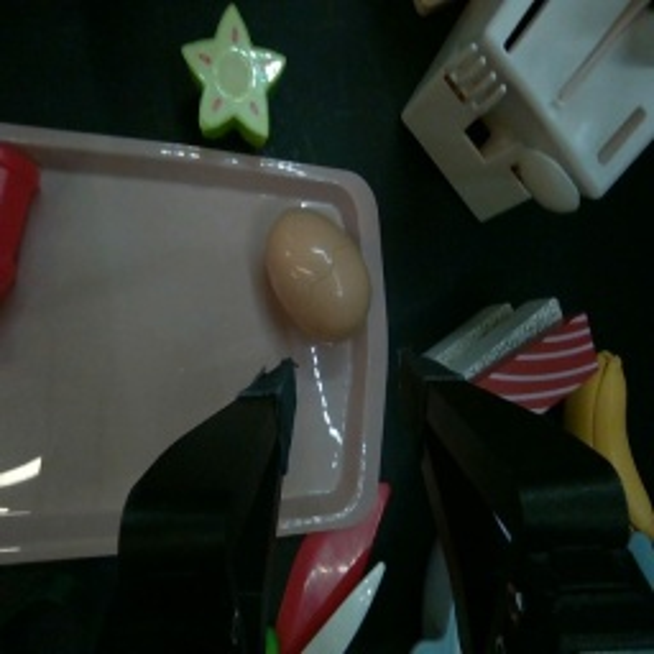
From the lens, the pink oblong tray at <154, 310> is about 7.6 inches away.
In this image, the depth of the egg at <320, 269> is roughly 7.3 inches.
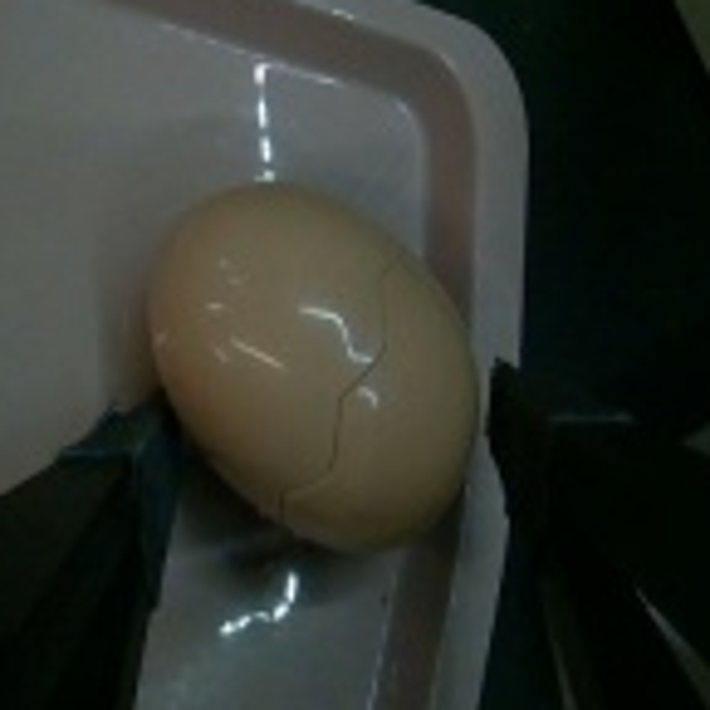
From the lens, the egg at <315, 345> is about 4.7 inches away.
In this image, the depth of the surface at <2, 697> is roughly 2.8 inches.
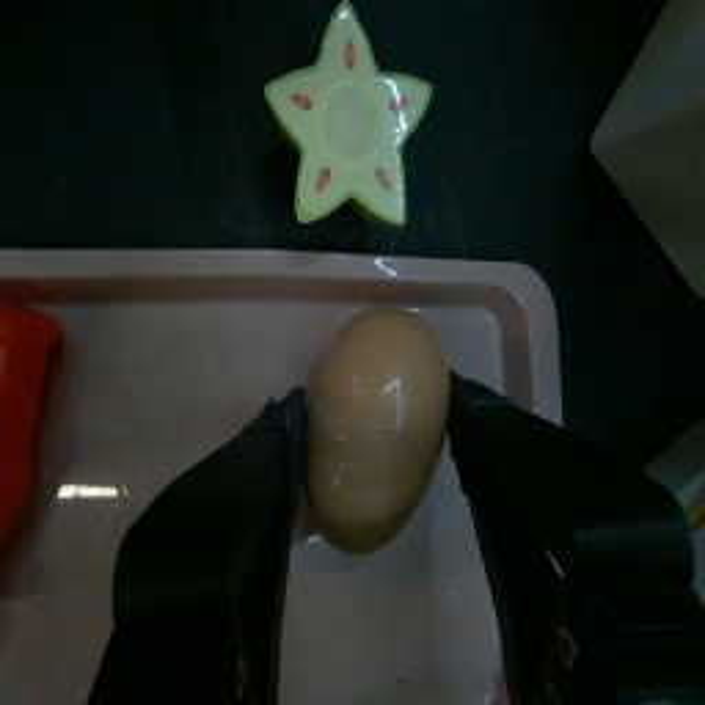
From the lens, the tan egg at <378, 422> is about 4.6 inches away.
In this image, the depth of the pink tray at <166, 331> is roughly 5.4 inches.
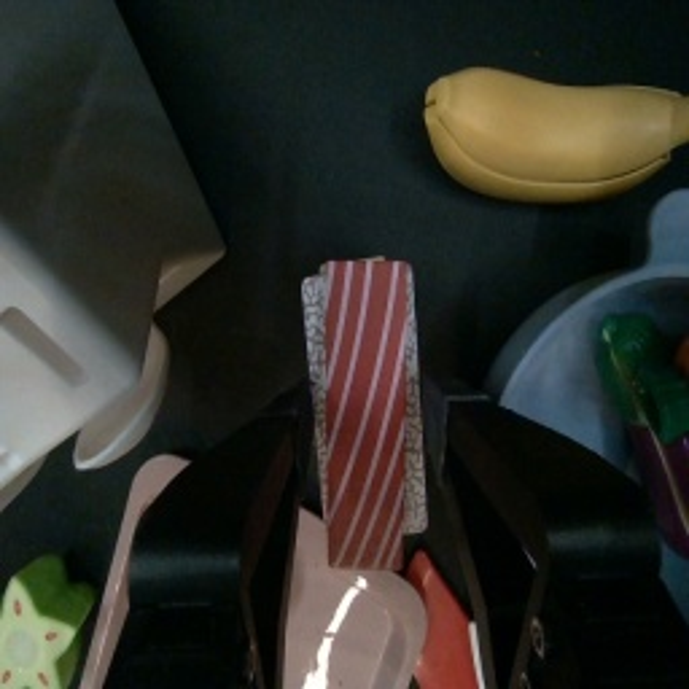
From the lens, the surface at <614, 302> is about 6.4 inches away.
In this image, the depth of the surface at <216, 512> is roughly 3.0 inches.
